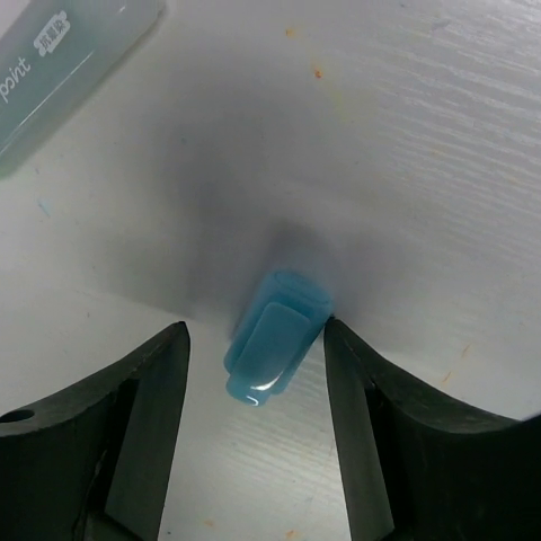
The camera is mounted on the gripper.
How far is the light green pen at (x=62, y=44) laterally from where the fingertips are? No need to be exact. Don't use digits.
Left: fifty millimetres
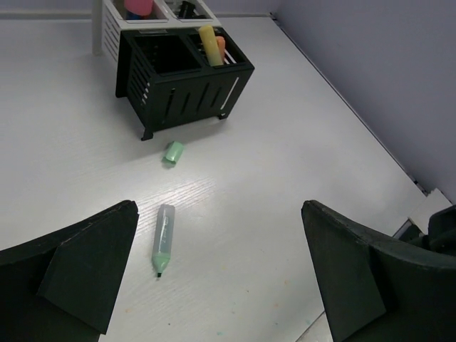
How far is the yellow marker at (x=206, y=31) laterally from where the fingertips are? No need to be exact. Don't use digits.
Left: thirty millimetres
